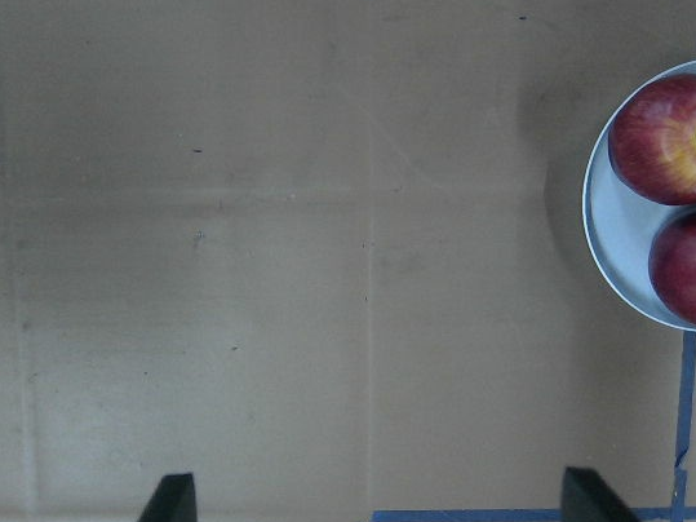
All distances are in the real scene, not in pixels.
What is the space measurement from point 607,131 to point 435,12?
14.1 cm

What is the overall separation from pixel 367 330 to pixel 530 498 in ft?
0.582

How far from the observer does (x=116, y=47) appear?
0.404m

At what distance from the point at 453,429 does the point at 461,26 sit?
0.284 metres

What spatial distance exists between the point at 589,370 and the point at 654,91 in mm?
196

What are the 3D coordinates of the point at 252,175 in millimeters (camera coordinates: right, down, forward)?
(-67, -60, 417)

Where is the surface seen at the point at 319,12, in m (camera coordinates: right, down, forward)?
(-0.019, -0.168, 0.407)

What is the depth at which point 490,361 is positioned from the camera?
0.437 m

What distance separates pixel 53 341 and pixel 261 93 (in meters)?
0.230

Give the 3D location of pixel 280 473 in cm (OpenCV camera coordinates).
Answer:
(-5.0, 15.7, 43.9)

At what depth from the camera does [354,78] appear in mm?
413

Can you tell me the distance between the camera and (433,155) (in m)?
0.420

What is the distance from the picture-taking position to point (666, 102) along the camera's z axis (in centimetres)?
35.9

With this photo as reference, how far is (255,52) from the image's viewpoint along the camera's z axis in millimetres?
408

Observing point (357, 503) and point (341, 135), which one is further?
point (357, 503)

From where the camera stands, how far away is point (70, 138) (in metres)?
0.409

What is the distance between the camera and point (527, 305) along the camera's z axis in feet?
1.422

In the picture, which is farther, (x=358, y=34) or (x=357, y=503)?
(x=357, y=503)

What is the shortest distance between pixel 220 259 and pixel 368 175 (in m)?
0.120

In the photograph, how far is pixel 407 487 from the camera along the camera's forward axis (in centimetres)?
44.4
